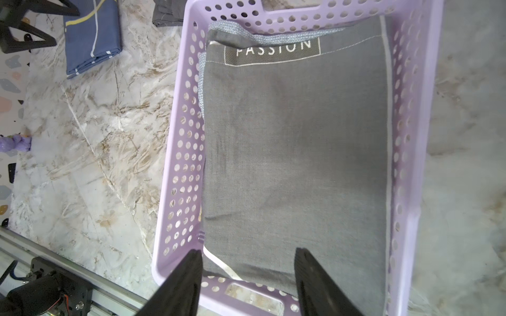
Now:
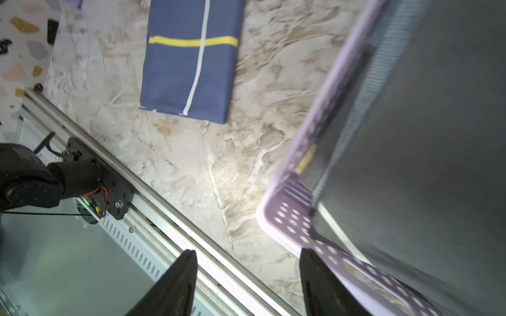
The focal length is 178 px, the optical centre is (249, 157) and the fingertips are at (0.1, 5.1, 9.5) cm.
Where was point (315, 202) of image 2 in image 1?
[202, 245]
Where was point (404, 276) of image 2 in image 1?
[266, 280]
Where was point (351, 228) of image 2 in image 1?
[227, 256]
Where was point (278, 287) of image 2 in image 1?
out of view
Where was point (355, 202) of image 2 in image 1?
[221, 235]
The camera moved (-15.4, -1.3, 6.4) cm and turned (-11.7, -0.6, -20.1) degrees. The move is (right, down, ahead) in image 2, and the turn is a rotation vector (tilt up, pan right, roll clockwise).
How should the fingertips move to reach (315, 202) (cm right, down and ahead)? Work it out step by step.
Same point in image 1: (202, 245)
Lens distortion: small
With the camera's turn undone = (202, 245) rotated by (11.7, 0.6, 20.1) degrees = (187, 185)
Shift in x = 187 − 315 = -128 px
Pixels from centre = 187 − 249 = -62 px
Depth = (focal length × move right − pixels from centre × move ahead) ÷ shift = (178 × (-15.4) − (-62) × 6.4) ÷ (-128) = (-2741.2 − (-396.8)) ÷ (-128) = -2344.4 ÷ (-128) = 18.3 cm
Right of the camera ≈ 6.8 cm
Down from the camera ≈ 4.3 cm
Offset = (right, down, depth) − fingertips = (6.8, 4.3, 18.3) − (0.1, 5.1, 9.5) = (6.7, -0.8, 8.8) cm
Is that point where the fingertips would close? no
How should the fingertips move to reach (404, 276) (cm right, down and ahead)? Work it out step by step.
Same point in image 1: (266, 280)
Lens distortion: small
With the camera's turn undone = (266, 280) rotated by (11.7, 0.6, 20.1) degrees = (233, 232)
Shift in x = 233 − 404 = -171 px
Pixels from centre = 233 − 249 = -16 px
Depth = (focal length × move right − pixels from centre × move ahead) ÷ shift = (178 × (-15.4) − (-16) × 6.4) ÷ (-171) = (-2741.2 − (-102.4)) ÷ (-171) = -2638.8 ÷ (-171) = 15.4 cm
Right of the camera ≈ 13.5 cm
Down from the camera ≈ 9.7 cm
Offset = (right, down, depth) − fingertips = (13.5, 9.7, 15.4) − (0.1, 5.1, 9.5) = (13.4, 4.6, 5.9) cm
Is that point where the fingertips would close? no
